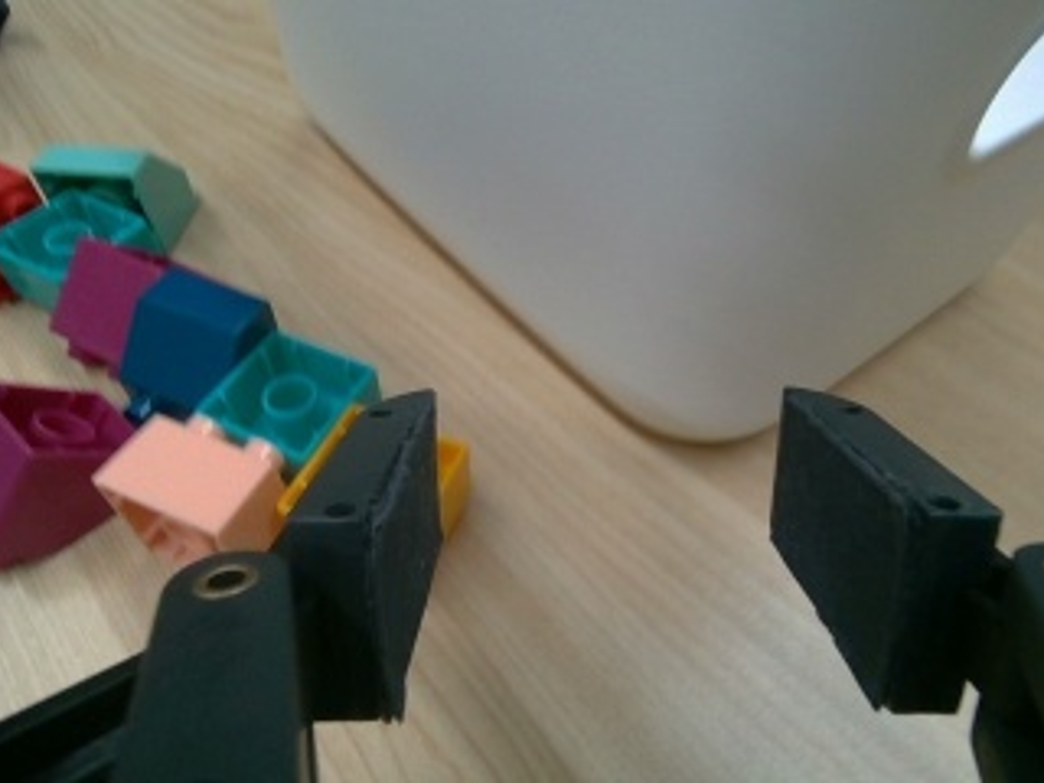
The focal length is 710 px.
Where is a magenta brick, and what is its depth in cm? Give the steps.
Position in the image: (24, 442)
Opposite edges: (15, 563), (32, 390)
Size in the image = sqrt((32 - 15)^2 + (563 - 390)^2) = 174 px
Real size: about 4.1 cm
Distance = focal length * real size / size in the image = 710 * 4.1 / 174 = 16.7 cm
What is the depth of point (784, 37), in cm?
10.8
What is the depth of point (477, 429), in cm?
19.7
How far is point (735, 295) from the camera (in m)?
0.15
